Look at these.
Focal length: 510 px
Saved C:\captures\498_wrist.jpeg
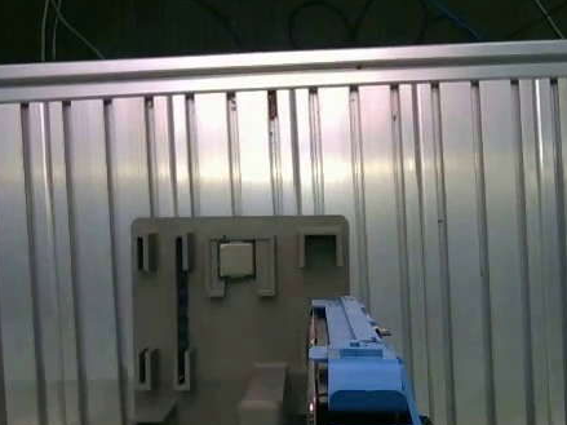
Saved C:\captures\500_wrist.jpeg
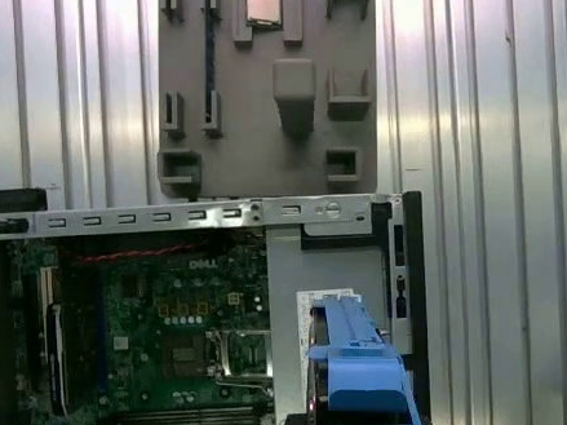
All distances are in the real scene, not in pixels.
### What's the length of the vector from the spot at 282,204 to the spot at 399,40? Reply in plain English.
The distance separating the spot at 282,204 and the spot at 399,40 is roughly 10.5 inches.

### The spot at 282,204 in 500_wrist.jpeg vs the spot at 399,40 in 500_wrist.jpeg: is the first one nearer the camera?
yes

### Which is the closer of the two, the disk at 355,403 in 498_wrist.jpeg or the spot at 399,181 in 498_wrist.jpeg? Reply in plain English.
Between the disk at 355,403 in 498_wrist.jpeg and the spot at 399,181 in 498_wrist.jpeg, the one more in the foreground is the disk at 355,403 in 498_wrist.jpeg.

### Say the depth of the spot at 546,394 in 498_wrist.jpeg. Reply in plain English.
Seen from the camera, the spot at 546,394 in 498_wrist.jpeg lies at a depth of 18.9 inches.

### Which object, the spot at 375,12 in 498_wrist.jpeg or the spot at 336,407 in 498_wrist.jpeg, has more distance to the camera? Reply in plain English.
For the spot at 375,12 in 498_wrist.jpeg versus the spot at 336,407 in 498_wrist.jpeg, the deeper object is the spot at 375,12 in 498_wrist.jpeg.

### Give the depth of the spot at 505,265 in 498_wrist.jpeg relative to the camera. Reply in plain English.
The spot at 505,265 in 498_wrist.jpeg appears at a camera distance of 19.3 inches.

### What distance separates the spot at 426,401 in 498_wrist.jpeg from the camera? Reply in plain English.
From where the picture was taken, the spot at 426,401 in 498_wrist.jpeg is about 19.1 inches away.

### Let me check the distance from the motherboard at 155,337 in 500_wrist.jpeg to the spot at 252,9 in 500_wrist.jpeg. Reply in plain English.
The 3D distance between the motherboard at 155,337 in 500_wrist.jpeg and the spot at 252,9 in 500_wrist.jpeg comes to 12.6 inches.

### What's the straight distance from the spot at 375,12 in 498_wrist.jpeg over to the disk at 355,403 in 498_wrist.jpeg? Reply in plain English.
A straight line from the spot at 375,12 in 498_wrist.jpeg to the disk at 355,403 in 498_wrist.jpeg would be 53.8 inches long.

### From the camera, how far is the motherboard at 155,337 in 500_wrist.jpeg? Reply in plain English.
The z-distance from the camera to the motherboard at 155,337 in 500_wrist.jpeg is 19.0 inches.

